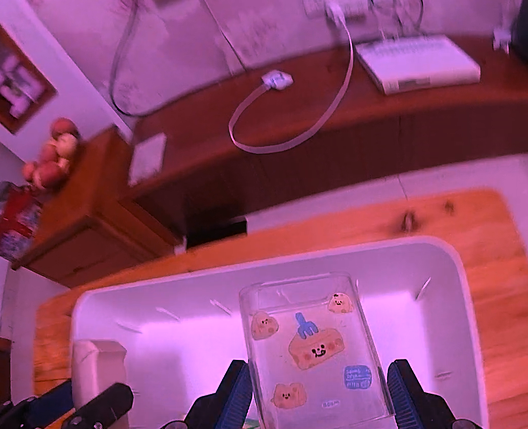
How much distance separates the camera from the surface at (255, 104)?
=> about 0.914 metres
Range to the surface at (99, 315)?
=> about 0.259 metres
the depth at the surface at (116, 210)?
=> about 0.900 metres
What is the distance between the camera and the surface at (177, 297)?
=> about 0.248 metres
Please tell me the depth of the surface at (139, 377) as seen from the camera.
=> about 0.278 metres
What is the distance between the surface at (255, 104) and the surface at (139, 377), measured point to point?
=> about 0.810 metres
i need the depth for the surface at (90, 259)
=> about 0.941 metres
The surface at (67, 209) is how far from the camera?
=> about 0.825 metres
